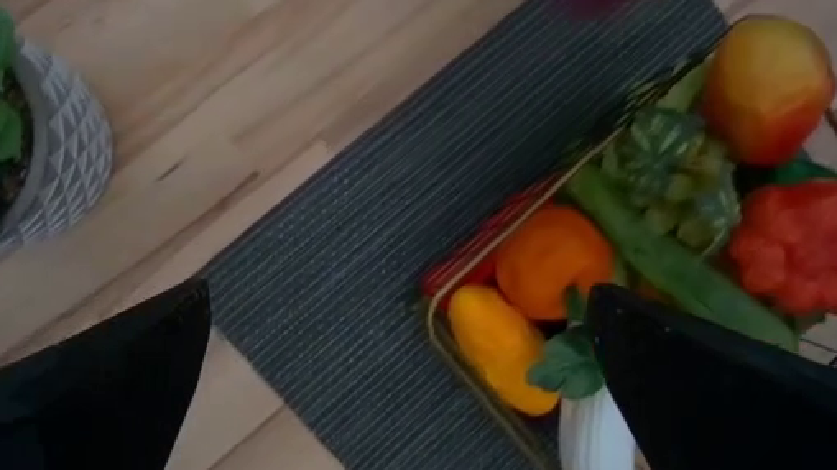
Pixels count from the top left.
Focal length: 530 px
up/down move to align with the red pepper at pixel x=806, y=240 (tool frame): 5.2 cm down
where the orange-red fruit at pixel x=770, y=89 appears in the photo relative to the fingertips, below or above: Above
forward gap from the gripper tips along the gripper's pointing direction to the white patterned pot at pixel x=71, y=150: 17.2 cm
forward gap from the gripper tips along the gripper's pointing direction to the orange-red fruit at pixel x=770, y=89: 18.2 cm
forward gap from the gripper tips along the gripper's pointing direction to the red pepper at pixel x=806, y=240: 16.7 cm
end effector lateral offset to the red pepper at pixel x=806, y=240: 23.0 cm right
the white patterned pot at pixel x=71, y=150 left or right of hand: Left
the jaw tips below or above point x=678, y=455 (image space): Above
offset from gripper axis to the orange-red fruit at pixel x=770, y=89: 20.2 cm right, then 2.5 cm up
